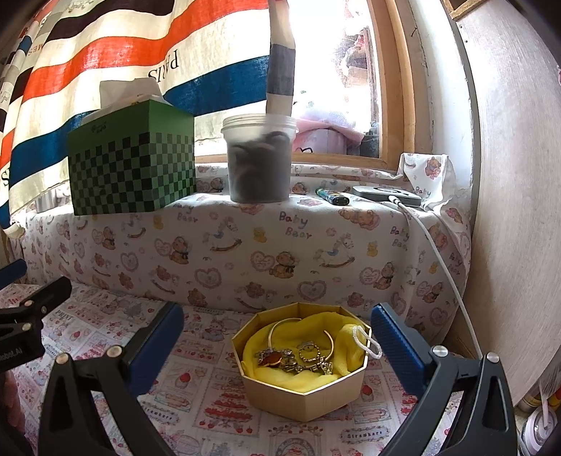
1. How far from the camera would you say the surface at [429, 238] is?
187 mm
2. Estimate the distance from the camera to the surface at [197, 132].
317 mm
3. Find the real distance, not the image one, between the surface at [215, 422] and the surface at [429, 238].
257 mm
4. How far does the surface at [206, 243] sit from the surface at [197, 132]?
190 mm
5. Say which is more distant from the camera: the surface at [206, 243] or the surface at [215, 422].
The surface at [206, 243]
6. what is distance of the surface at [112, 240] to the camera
260 mm
